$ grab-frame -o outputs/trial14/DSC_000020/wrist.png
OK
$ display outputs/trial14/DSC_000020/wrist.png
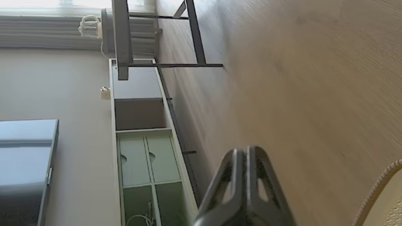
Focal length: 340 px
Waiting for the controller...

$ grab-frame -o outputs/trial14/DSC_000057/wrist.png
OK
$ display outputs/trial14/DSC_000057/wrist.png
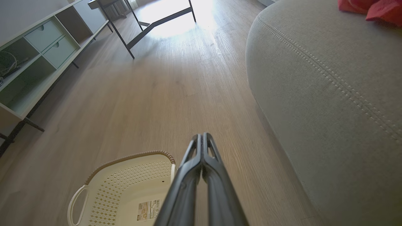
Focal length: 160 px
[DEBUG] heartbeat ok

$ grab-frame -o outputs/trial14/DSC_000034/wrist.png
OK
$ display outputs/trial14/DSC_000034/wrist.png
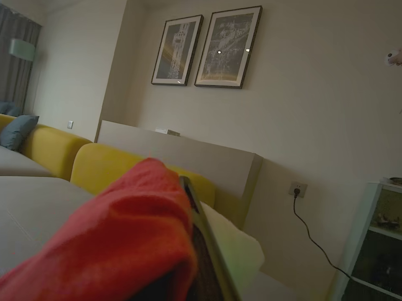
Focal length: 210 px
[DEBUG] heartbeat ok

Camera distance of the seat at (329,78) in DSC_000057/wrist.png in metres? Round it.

0.2 m.

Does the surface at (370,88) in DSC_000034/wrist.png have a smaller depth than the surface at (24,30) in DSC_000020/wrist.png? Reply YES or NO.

YES.

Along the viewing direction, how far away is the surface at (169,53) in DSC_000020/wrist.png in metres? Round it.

3.0 m.

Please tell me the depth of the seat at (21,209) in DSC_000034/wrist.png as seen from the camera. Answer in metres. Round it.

0.8 m.

